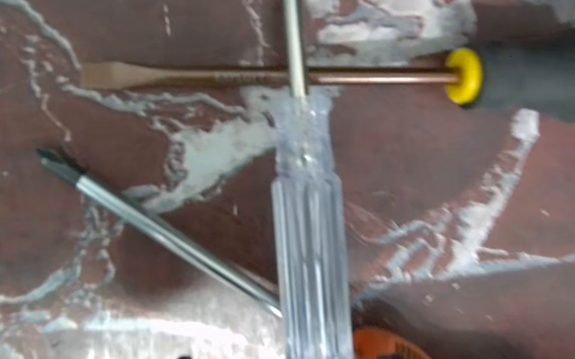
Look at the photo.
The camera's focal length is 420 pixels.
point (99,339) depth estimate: 12 cm
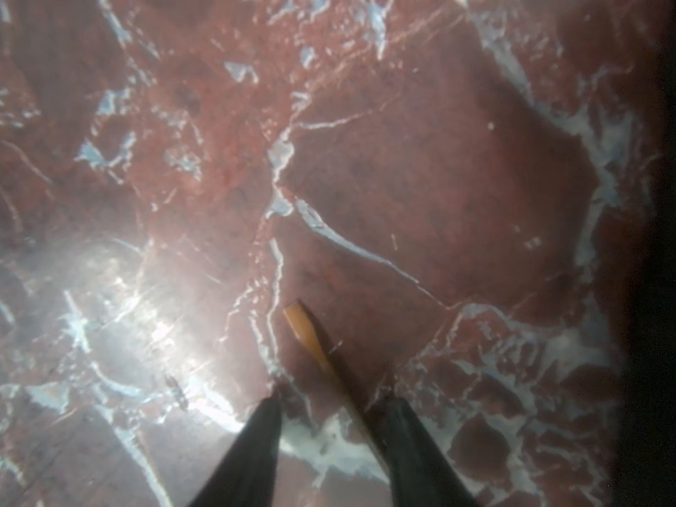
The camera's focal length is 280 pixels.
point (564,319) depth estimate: 10 cm
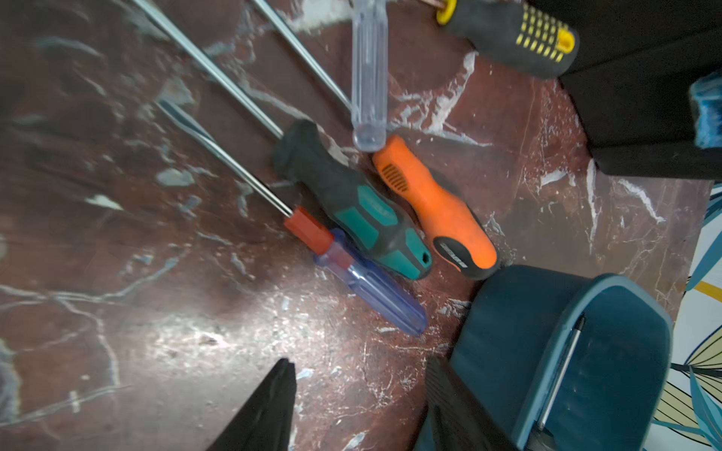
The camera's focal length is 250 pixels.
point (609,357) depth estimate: 22 cm
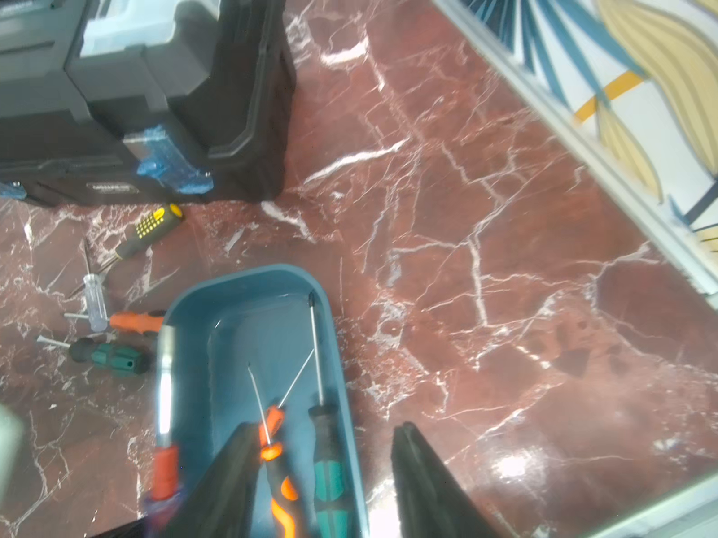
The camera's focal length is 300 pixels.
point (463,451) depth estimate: 28 cm
